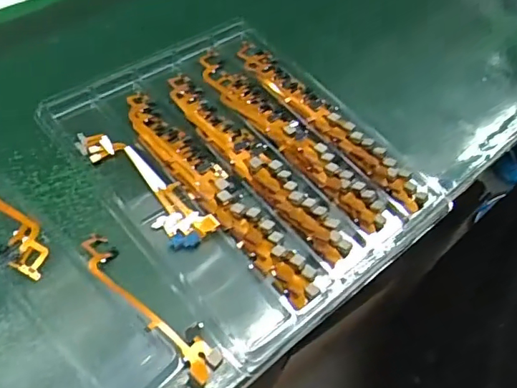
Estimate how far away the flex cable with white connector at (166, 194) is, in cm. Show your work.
Endpoints: (79, 133), (198, 244)
Actual size ≈ 12.3 cm
Size in pixels = √((198 − 79)² + (244 − 133)²) = 163 px
Focal length ≈ 530 px
Distance = focal length × actual size / size in pixels = 530 × 12.3 / 163 = 40.0 cm
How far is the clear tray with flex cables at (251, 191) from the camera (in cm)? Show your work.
Endpoints: (41, 102), (312, 330)
Actual size ≈ 28.8 cm
Size in pixels = √((312 − 41)² + (330 − 102)²) = 354 px
Distance = focal length × actual size / size in pixels = 530 × 28.8 / 354 = 43.1 cm
